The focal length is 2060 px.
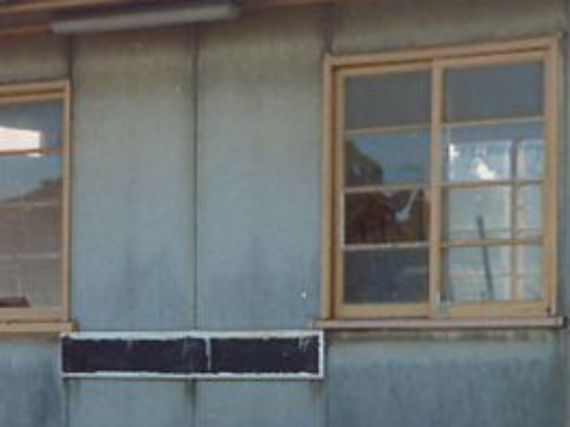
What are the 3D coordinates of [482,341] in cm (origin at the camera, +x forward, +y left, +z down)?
(999, -96, 62)

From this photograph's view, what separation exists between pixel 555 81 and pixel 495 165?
583 millimetres

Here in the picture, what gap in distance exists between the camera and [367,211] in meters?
10.5

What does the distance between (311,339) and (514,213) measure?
1288mm

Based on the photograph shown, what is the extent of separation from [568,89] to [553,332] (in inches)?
45.5

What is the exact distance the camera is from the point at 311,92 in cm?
1062

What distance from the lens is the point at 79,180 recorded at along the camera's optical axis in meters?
11.5

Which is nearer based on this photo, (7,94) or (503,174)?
(503,174)

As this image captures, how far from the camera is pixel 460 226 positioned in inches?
401

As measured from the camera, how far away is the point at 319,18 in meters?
10.6

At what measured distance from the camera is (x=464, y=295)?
1015 cm

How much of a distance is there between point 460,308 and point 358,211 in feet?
2.64

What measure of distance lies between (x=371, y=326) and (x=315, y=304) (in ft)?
1.23

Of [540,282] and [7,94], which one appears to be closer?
[540,282]

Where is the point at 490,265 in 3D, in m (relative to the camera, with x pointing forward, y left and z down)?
(10.09, -1.01, 0.26)

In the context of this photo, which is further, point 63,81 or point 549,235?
point 63,81

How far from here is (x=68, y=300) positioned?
453 inches

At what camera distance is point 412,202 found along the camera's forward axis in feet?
33.8

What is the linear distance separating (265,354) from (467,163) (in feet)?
4.95

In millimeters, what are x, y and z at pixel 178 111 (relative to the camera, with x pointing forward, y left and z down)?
(11172, 572, -549)

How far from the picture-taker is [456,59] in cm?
1010
